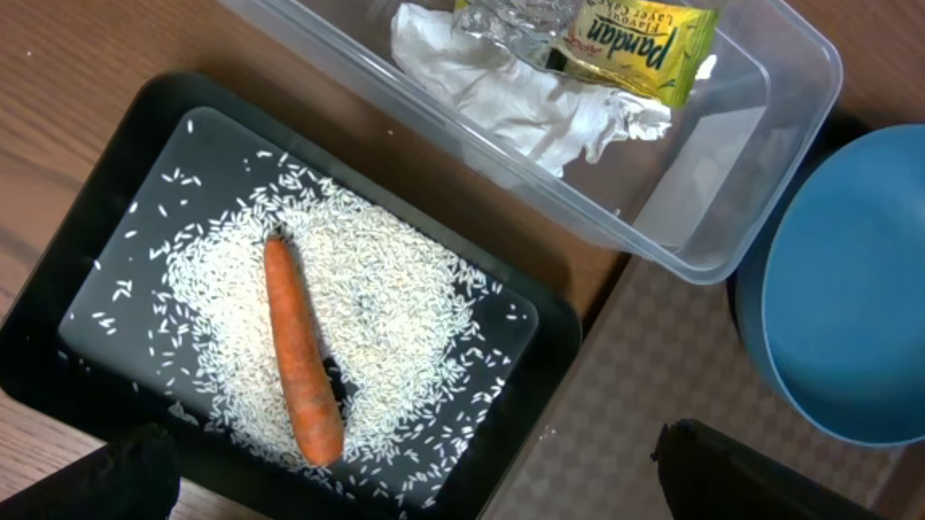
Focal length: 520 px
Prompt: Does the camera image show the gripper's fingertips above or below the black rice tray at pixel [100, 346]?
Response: The gripper's fingertips appear below the black rice tray at pixel [100, 346] in the camera image.

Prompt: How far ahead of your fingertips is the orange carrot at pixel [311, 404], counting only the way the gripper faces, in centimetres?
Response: I'd say 15.7 cm.

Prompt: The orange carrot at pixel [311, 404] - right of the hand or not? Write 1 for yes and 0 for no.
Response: 0

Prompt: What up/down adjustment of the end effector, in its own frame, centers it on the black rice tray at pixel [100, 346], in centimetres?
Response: Shift 10.0 cm down.

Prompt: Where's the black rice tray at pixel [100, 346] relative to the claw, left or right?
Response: From what I can see, left.

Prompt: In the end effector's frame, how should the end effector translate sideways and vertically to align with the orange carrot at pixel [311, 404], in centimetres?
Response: Move 5.7 cm left and 12.6 cm down.

